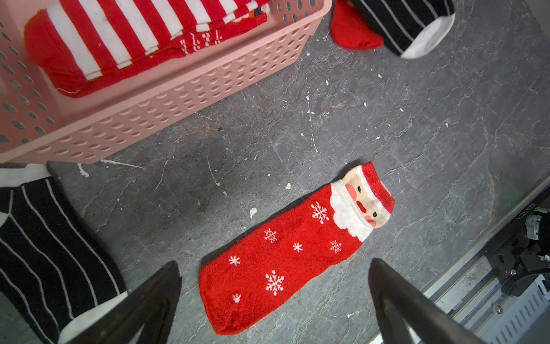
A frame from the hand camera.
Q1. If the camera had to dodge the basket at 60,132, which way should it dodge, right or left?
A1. Right.

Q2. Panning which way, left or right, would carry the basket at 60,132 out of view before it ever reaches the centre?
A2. Right.

